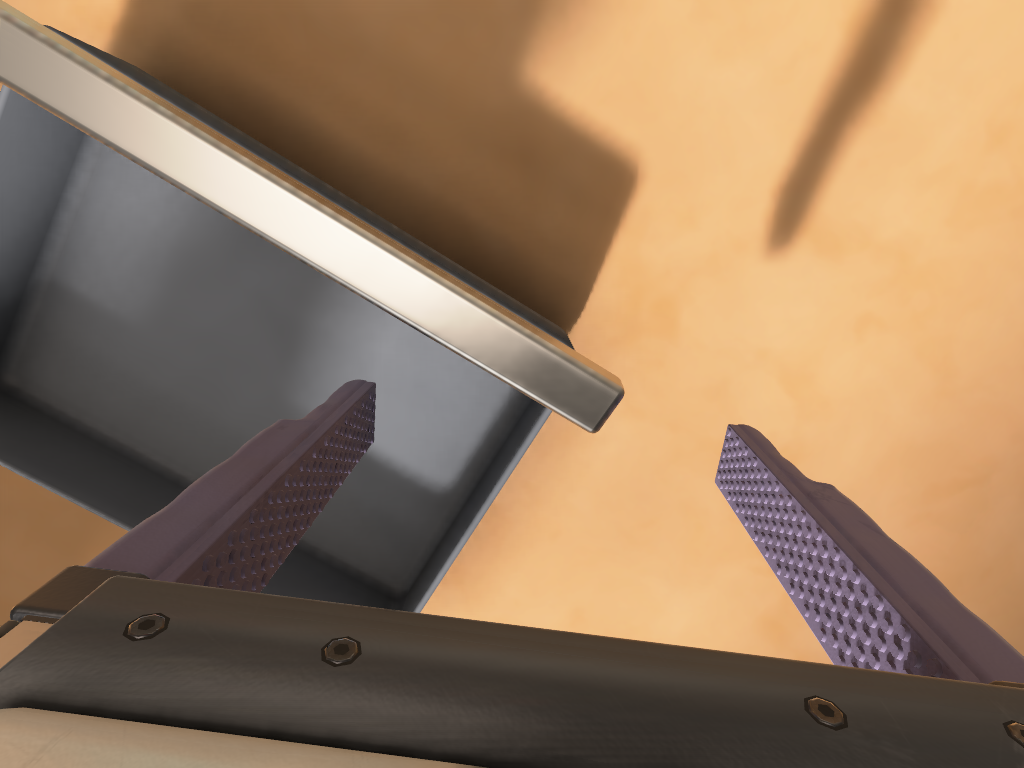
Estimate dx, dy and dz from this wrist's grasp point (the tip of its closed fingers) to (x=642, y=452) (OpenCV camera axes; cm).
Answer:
(5.0, 1.5, 6.3)

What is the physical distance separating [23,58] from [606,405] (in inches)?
5.23

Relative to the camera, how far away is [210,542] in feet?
0.34

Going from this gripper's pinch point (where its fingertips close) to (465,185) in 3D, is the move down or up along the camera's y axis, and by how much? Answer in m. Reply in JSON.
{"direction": "up", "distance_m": 0.105}

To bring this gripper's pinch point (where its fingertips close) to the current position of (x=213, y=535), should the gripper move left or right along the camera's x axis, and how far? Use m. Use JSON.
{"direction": "left", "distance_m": 0.070}

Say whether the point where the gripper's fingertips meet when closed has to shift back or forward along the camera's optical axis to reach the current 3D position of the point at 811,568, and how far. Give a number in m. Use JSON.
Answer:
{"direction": "back", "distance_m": 0.070}

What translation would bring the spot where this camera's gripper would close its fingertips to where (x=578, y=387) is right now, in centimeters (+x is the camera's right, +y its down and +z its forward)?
(0.1, -1.7, -8.8)

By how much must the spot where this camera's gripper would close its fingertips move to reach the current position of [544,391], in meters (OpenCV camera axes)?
(-0.006, -0.016, -0.087)

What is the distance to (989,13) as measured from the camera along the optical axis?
8.78 inches

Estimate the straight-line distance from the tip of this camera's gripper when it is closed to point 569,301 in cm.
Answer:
7.4

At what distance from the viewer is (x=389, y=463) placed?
26.3 centimetres

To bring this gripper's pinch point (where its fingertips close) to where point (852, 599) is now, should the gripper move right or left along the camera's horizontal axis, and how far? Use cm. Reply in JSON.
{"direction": "right", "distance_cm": 6.0}

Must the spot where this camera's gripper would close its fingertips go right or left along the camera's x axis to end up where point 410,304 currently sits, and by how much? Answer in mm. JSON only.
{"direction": "left", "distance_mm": 34}

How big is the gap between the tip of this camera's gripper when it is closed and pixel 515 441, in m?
0.03

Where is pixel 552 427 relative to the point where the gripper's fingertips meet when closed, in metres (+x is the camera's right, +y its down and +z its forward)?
(0.007, 0.003, 0.061)

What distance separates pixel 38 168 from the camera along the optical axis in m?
0.21

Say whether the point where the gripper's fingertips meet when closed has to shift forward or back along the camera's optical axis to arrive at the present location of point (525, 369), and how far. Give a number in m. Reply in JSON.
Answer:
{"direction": "back", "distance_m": 0.088}

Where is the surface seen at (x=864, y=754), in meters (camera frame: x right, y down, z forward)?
(0.039, 0.041, 0.061)
